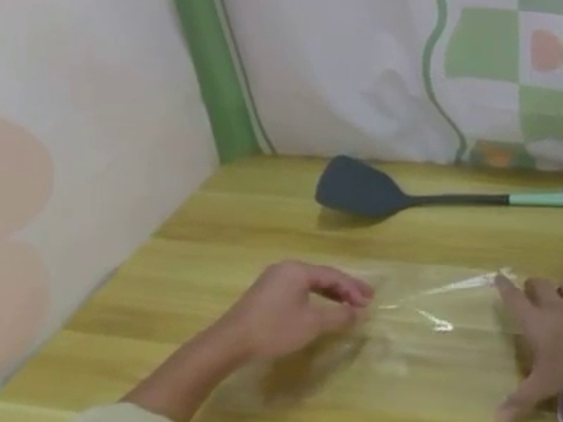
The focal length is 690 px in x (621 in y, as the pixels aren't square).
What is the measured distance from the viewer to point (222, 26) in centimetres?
81.8

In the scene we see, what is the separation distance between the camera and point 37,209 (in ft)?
2.258

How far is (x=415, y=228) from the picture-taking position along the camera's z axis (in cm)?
75.1

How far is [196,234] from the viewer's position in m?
0.833

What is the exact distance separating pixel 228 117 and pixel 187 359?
1.418 ft

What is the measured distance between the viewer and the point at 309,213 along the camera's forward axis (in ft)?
2.706

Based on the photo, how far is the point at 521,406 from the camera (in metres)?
0.514

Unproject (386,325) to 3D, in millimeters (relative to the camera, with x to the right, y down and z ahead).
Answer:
(94, 117, 649)

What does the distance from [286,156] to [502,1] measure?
393 millimetres

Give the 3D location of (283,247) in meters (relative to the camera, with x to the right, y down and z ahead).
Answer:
(0.004, 0.044, 0.796)

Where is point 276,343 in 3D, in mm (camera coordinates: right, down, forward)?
(-1, 110, 559)

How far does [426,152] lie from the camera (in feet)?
2.697

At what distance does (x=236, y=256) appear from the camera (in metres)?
0.805

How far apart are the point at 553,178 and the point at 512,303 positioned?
282mm

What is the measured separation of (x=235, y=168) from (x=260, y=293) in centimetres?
36.6

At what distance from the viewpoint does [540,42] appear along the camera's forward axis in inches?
24.29
